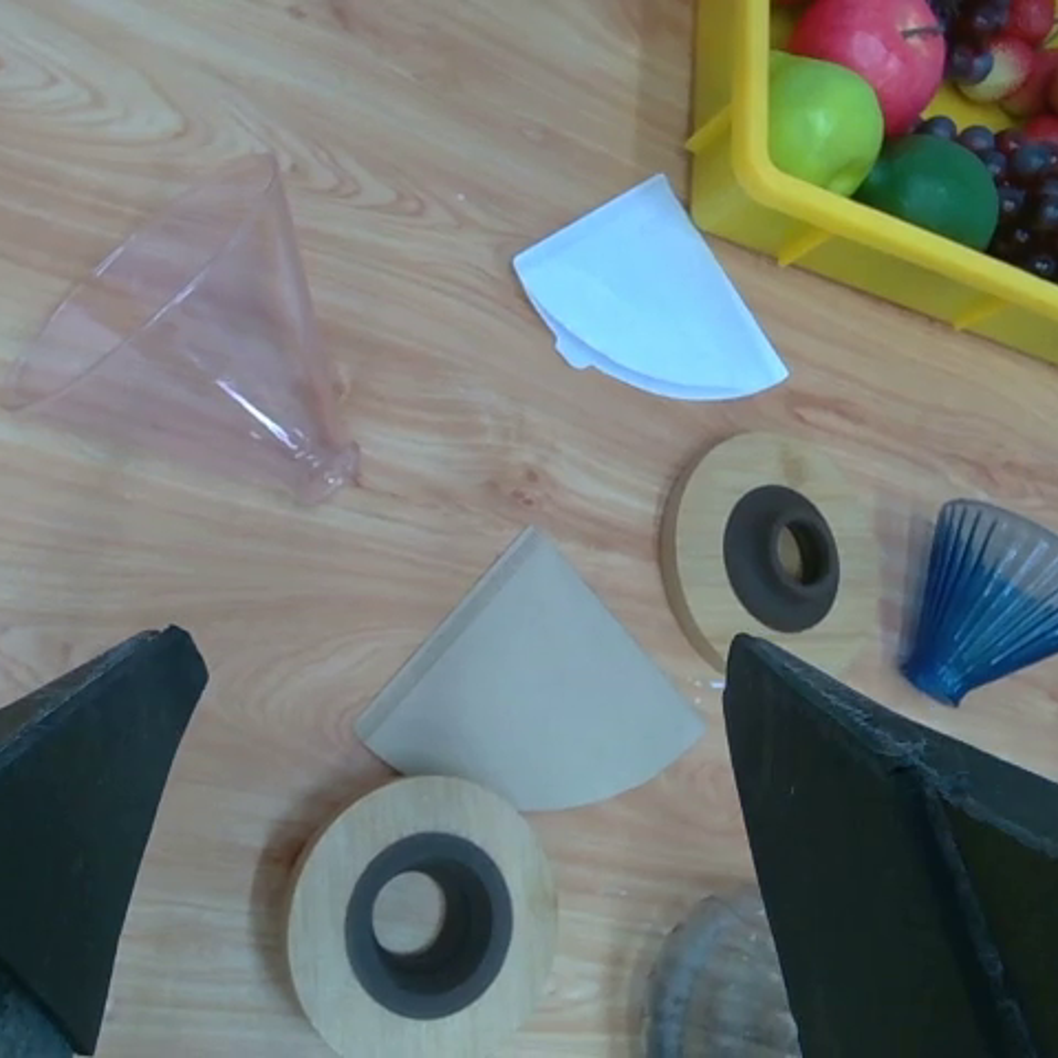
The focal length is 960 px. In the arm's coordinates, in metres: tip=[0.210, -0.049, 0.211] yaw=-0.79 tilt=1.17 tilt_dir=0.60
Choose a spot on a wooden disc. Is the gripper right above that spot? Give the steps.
Wooden disc: at (754, 461)
Where the gripper would land: (221, 716)
Gap right in the picture ≈ 0.236 m
Gap up in the picture ≈ 0.123 m
Picture right, in the arm's axes = (cos(yaw), sin(yaw)) = (cos(-0.79), sin(-0.79)) = (0.704, -0.710)
Picture up, in the arm's axes = (-sin(yaw), cos(yaw)) = (0.710, 0.704)
Move = gap right × picture right + gap up × picture up = 0.236 × (0.704, -0.710) + 0.123 × (0.710, 0.704) = (0.253, -0.081) m
Target = tip + move = (0.210, -0.049) + (0.253, -0.081) = (0.463, -0.130) m
Distance to move = √(0.253² + (-0.081)²) = 0.266 m
Lined up (within 0.02 m)? 0.266 ≥ 0.02, so no
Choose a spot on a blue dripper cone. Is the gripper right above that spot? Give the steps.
Blue dripper cone: at (1021, 596)
Where the gripper would land: (221, 716)
Gap right in the picture ≈ 0.346 m
Gap up in the picture ≈ 0.060 m
Picture right, in the arm's axes = (cos(yaw), sin(yaw)) = (cos(-0.79), sin(-0.79)) = (0.704, -0.710)
Picture up, in the arm's axes = (-sin(yaw), cos(yaw)) = (0.710, 0.704)
Move = gap right × picture right + gap up × picture up = 0.346 × (0.704, -0.710) + 0.060 × (0.710, 0.704) = (0.286, -0.203) m
Target = tip + move = (0.210, -0.049) + (0.286, -0.203) = (0.496, -0.252) m
Distance to move = √(0.286² + (-0.203)²) = 0.351 m
Lined up (within 0.02 m)? 0.351 ≥ 0.02, so no
